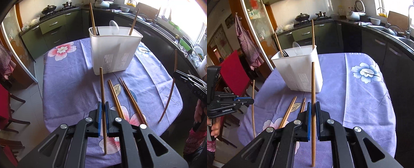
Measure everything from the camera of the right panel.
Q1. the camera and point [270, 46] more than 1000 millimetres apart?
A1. yep

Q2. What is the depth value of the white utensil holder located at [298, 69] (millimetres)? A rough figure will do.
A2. about 252 millimetres

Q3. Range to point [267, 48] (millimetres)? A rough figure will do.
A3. about 1285 millimetres

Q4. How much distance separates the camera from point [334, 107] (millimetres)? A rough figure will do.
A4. about 261 millimetres

